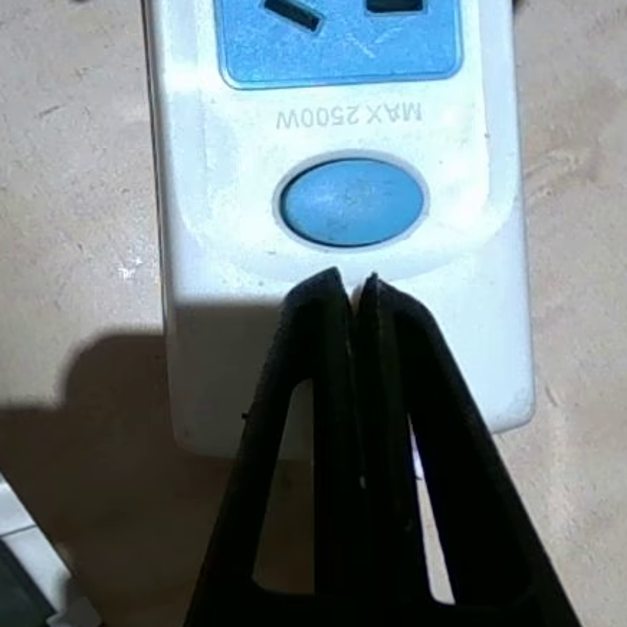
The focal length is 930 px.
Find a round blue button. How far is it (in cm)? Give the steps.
Position in the image: (351, 202)
Edges: (281, 202), (423, 202)
Span in pixels = 423 - 281 = 142 px
Actual span ~ 2.0 cm
Distance from the camera = focal length * actual span / span in pixels = 930 * 2.0 / 142 = 13.1 cm
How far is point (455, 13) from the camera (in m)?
0.130
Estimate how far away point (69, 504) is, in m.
0.162
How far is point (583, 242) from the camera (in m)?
0.176
